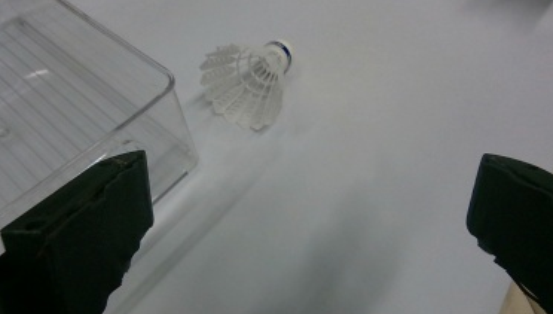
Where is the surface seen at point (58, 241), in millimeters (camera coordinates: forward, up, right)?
(57, -15, -38)

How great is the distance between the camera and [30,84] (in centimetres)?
26.3

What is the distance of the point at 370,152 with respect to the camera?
0.23m

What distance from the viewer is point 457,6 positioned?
0.33m

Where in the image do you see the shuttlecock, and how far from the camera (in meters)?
[248, 84], 0.267 meters

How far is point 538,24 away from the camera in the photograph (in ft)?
1.04

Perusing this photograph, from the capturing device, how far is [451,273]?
190mm

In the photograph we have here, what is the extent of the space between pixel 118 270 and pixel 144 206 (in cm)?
1.7

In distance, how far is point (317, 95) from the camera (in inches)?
10.29

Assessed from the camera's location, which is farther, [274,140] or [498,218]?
[274,140]

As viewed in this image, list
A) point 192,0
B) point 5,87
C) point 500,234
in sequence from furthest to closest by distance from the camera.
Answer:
point 192,0, point 5,87, point 500,234

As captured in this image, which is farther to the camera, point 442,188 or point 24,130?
point 24,130

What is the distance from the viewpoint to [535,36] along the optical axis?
308 millimetres

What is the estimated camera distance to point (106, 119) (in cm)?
24.6

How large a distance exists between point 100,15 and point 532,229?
0.36m

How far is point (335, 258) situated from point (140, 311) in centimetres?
11.4

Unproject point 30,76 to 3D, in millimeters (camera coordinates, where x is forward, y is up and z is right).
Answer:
(267, 67, -204)

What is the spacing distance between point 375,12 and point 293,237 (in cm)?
24.8
